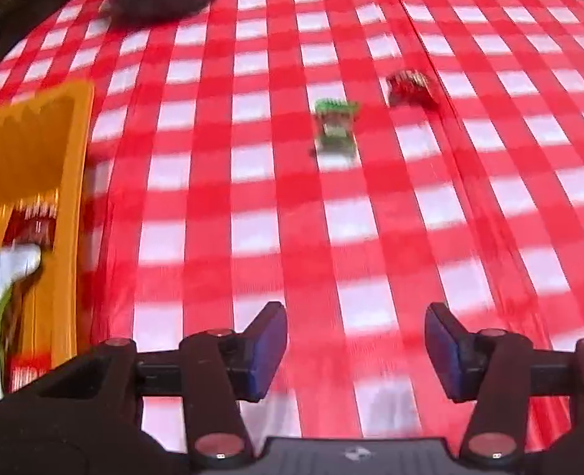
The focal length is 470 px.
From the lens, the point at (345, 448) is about 6 centimeters away.
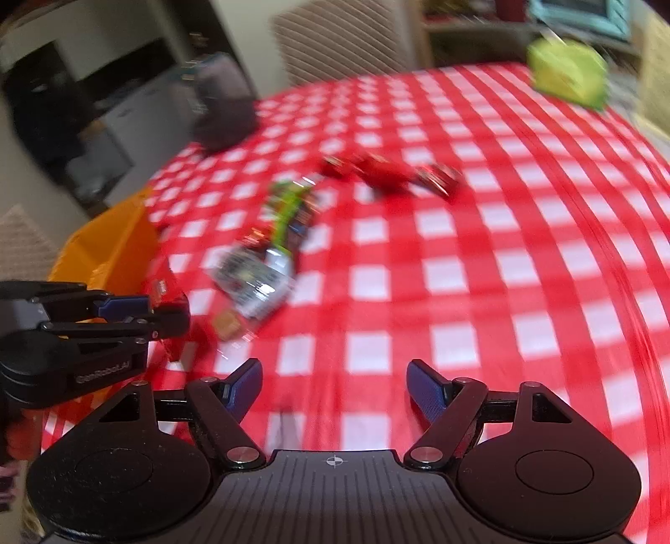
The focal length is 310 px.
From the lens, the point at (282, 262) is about 26 centimeters away.
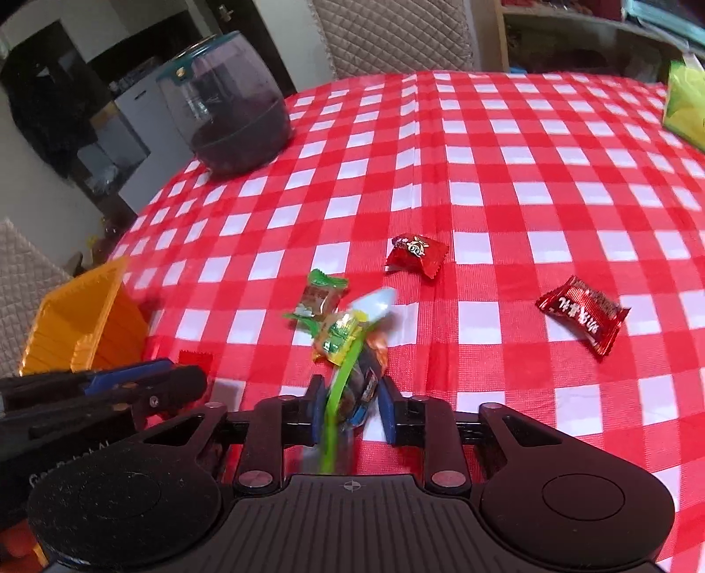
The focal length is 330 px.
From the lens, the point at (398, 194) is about 26 centimeters away.
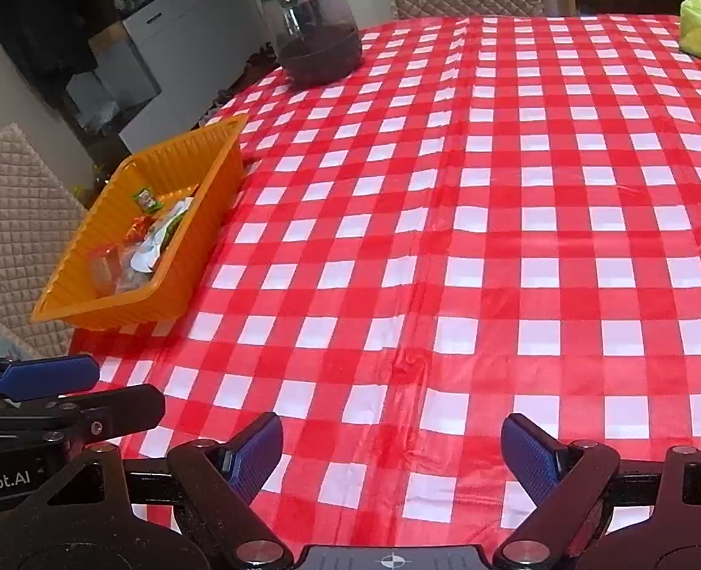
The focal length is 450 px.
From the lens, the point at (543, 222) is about 34 centimeters away.
